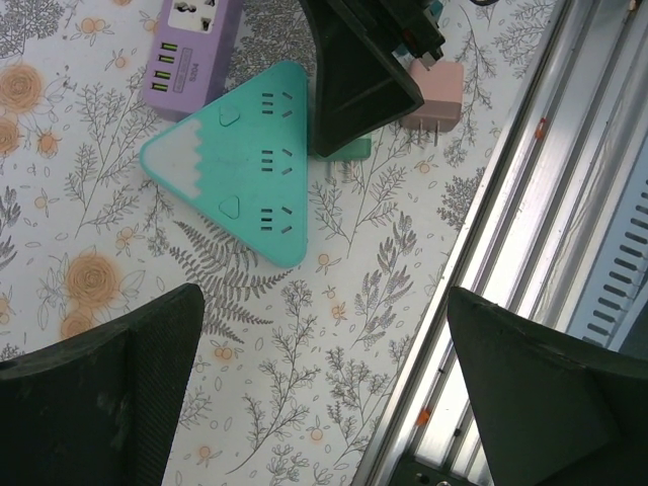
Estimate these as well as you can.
Query: Which way should the purple power strip slide to reach the farther side edge of the photo, right or left?
Result: Right.
Query: If a vertical line swept across the image from left to right, which would it hit last: the pink adapter or the purple power strip?
Result: The pink adapter.
Query: Gripper's leading side when heading for the pink adapter, camera view: right or left?
Result: Right.
